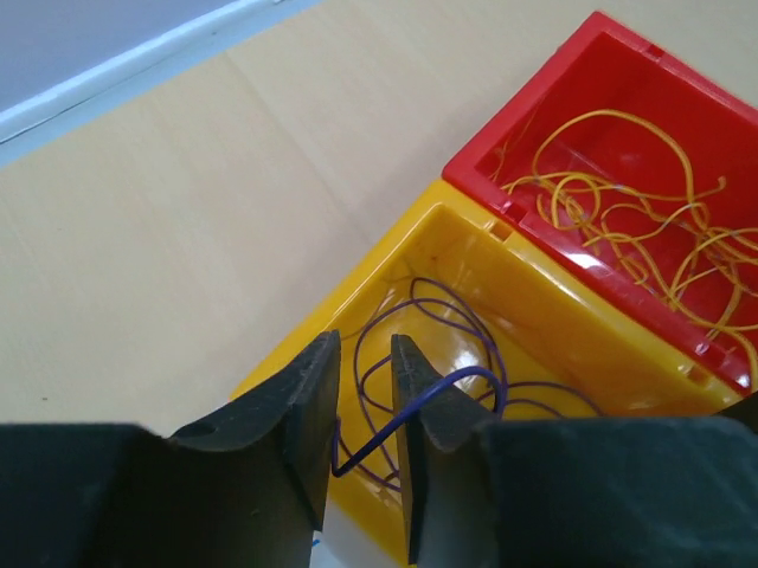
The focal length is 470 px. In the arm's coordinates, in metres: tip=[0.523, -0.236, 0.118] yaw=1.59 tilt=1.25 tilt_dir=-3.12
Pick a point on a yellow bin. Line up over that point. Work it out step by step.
Yellow bin: at (559, 334)
Where the gripper would land: (373, 386)
Offset right in the image ≈ 0.082 m
Offset up in the image ≈ 0.015 m
Image right, in the arm's axes = (cos(yaw), sin(yaw)) = (cos(1.59), sin(1.59)) = (-0.019, 1.000)
Image up, in the arm's axes = (-sin(yaw), cos(yaw)) = (-1.000, -0.019)
Move = offset right × image right + offset up × image up = 0.082 × (-0.019, 1.000) + 0.015 × (-1.000, -0.019) = (-0.017, 0.082) m
New position = tip + move = (0.523, -0.236) + (-0.017, 0.082) = (0.506, -0.154) m
Distance to move = √((-0.017)² + 0.082²) = 0.084 m
Lined up already (within 0.02 m)? 0.084 ≥ 0.02, so no
